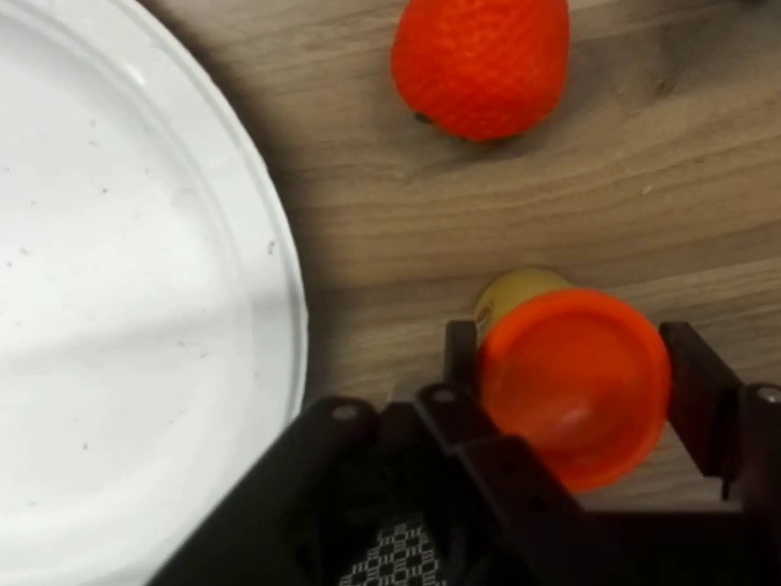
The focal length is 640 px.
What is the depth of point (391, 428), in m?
0.121
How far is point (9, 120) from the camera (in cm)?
18.4
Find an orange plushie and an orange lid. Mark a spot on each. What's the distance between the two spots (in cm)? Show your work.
Orange plushie: at (485, 49), depth: about 14.7 cm
Orange lid: at (581, 392), depth: about 15.6 cm
Offset across the image: about 8.3 cm
Depth offset = 15.6 - 14.7 = 0.9 cm
Distance = sqrt(offset across the image^2 + depth offset^2) = sqrt(8.3^2 + 0.9^2) = 8.3 cm
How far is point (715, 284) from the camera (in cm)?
21.0
